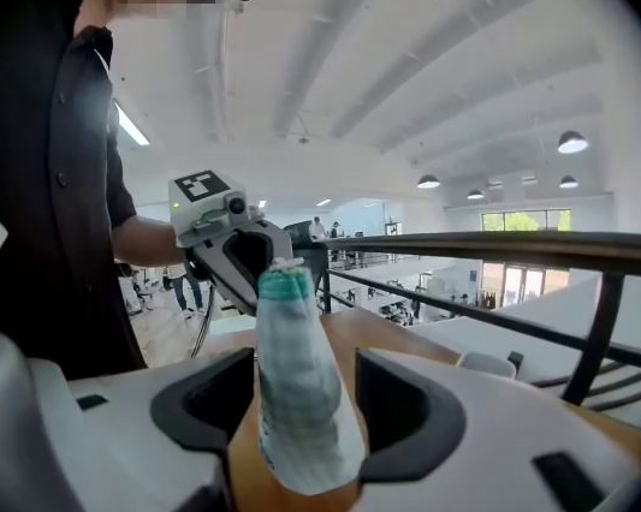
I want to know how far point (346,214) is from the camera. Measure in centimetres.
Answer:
588.7
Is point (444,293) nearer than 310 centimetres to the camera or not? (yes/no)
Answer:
no
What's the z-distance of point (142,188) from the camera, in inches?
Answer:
121.2
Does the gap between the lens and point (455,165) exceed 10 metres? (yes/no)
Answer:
no
